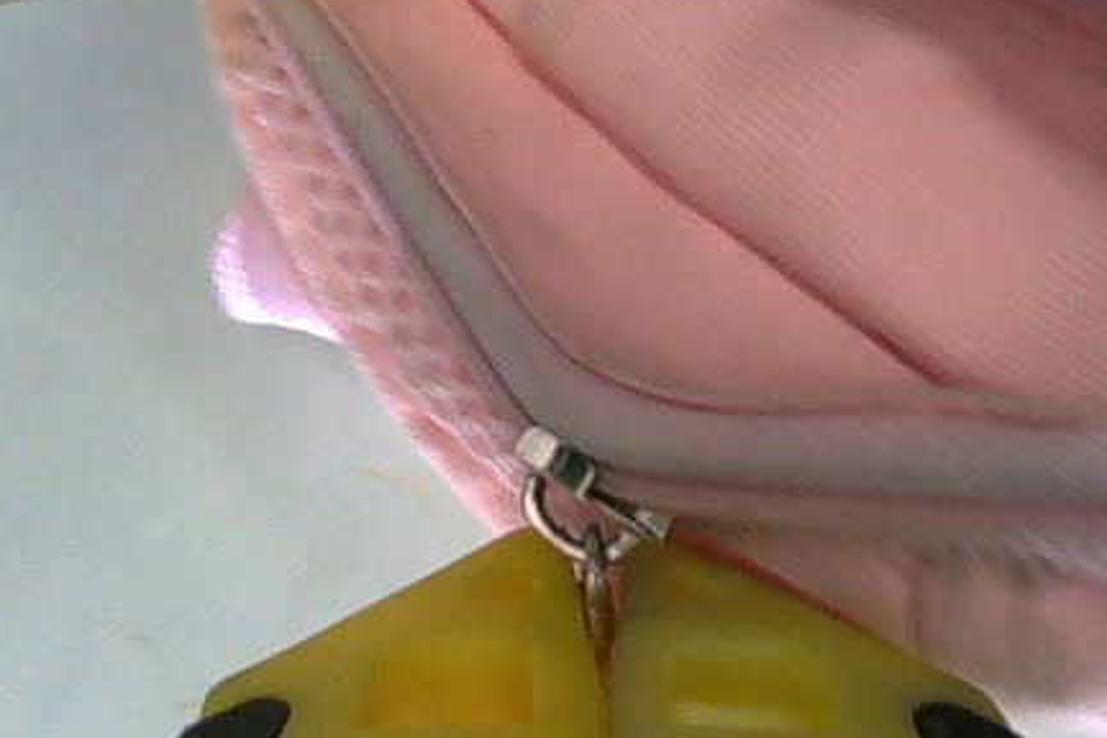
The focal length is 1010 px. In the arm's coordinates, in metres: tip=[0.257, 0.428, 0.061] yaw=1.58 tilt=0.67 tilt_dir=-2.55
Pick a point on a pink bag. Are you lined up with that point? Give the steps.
Pink bag: at (854, 101)
Going straight down, the gripper lands at: (737, 504)
Error right in the picture ≈ 0.020 m
Error up in the picture ≈ 0.049 m
Picture right, in the arm's axes = (cos(yaw), sin(yaw)) = (cos(1.58), sin(1.58)) = (-0.009, 1.000)
Picture up, in the arm's axes = (-sin(yaw), cos(yaw)) = (-1.000, -0.009)
Move = error right × picture right + error up × picture up = 0.020 × (-0.009, 1.000) + 0.049 × (-1.000, -0.009) = (-0.049, 0.020) m
New position = tip + move = (0.257, 0.428) + (-0.049, 0.020) = (0.208, 0.448) m
Length of the move = √((-0.049)² + 0.020²) = 0.053 m
Lined up (within 0.02 m)? 0.053 ≥ 0.02, so no
